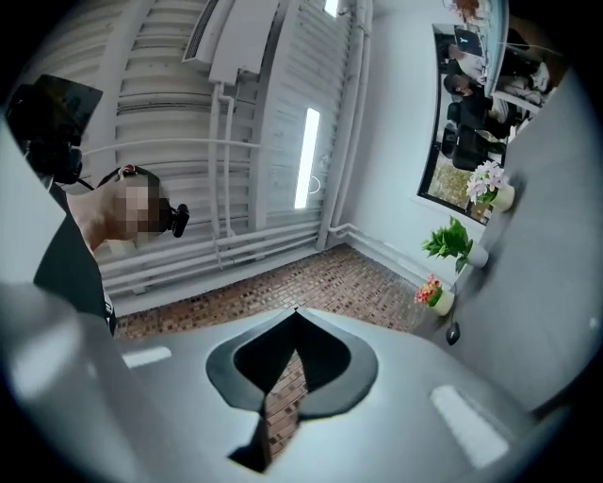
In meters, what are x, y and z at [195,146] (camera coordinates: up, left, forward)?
(1.007, 1.140, 1.177)

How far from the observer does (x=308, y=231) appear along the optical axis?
95.49 inches

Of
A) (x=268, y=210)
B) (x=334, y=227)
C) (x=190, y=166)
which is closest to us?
(x=190, y=166)

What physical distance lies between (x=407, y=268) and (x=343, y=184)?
174.9cm

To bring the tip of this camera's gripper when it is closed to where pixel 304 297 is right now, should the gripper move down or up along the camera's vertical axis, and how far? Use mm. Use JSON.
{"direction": "down", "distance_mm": 650}

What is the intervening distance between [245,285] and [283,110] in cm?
230.9

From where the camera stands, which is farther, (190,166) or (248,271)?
(248,271)

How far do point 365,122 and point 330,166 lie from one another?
1162 mm

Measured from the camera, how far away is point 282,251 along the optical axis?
242.6 centimetres

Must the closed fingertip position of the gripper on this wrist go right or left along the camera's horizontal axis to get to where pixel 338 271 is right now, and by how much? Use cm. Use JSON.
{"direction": "right", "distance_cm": 61.1}

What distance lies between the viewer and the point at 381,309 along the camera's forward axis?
158.2cm

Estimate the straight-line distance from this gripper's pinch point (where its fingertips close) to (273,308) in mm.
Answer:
1541

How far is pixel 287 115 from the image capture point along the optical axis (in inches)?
61.19

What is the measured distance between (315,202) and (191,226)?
2.070 metres

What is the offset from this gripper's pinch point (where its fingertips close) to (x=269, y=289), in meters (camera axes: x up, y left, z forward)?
(-0.561, 0.369, 1.575)

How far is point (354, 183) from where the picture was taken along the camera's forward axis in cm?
255.2

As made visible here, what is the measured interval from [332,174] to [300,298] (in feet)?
6.428

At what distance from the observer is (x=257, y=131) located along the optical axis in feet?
4.519

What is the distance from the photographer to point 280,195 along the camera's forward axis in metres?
2.146

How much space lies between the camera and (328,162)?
2279 millimetres

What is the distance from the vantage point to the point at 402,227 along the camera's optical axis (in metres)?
2.065

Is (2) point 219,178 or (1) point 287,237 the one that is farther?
(1) point 287,237

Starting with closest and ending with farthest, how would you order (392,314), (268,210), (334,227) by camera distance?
(392,314) → (268,210) → (334,227)

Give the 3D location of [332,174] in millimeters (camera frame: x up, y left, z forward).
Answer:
(1069, -526, 2219)

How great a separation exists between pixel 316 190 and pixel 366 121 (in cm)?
163.8

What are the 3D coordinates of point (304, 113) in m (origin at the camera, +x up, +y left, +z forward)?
(1.812, -0.063, 1.662)

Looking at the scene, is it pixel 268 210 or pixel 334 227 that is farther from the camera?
pixel 334 227
